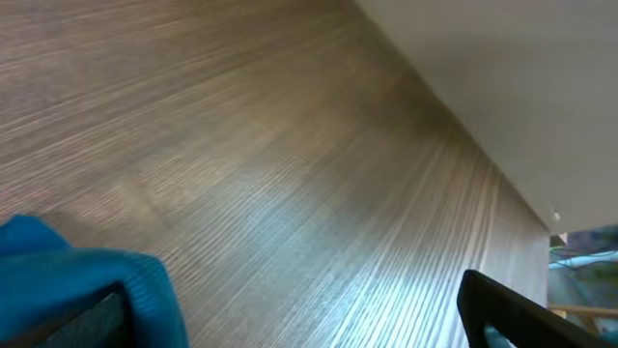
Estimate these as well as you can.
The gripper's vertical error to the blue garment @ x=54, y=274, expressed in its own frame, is 54 mm down.
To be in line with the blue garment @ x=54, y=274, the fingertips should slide 142 mm to the left.
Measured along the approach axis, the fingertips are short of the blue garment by 60 mm.
